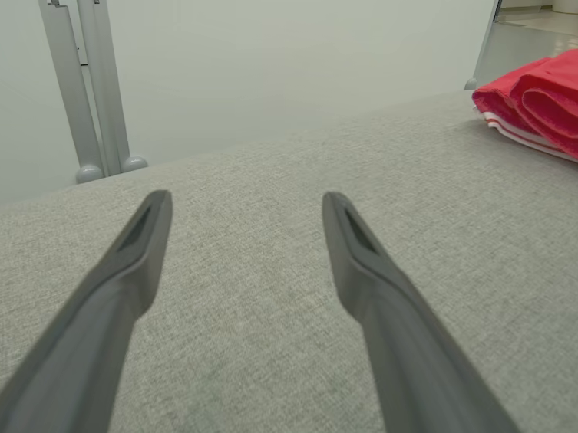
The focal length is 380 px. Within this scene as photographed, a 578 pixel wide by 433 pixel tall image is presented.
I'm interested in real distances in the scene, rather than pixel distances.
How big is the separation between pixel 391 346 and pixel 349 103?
79.5 cm

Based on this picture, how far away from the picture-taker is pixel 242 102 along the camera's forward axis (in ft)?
2.11

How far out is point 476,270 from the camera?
205mm

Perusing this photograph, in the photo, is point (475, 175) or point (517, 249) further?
point (475, 175)

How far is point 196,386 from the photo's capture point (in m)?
0.14

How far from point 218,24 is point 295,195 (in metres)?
0.42

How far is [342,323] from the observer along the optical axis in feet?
0.55

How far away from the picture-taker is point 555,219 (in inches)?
9.99

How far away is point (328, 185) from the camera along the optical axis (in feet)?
0.88

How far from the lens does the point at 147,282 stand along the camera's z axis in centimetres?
7.9

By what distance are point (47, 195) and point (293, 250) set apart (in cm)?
18.0

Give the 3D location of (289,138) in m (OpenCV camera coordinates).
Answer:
(0.000, -0.075, 0.356)

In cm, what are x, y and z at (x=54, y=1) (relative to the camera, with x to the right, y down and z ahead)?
(-29.2, -27.1, 40.9)

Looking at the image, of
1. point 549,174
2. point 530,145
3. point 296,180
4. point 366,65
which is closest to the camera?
point 296,180

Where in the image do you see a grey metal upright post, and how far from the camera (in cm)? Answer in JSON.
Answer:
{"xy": [82, 50], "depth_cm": 45.7}

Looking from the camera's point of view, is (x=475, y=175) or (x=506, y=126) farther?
(x=506, y=126)

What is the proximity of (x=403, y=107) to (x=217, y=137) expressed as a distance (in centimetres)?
32.4

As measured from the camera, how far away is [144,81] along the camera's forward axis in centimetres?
52.3
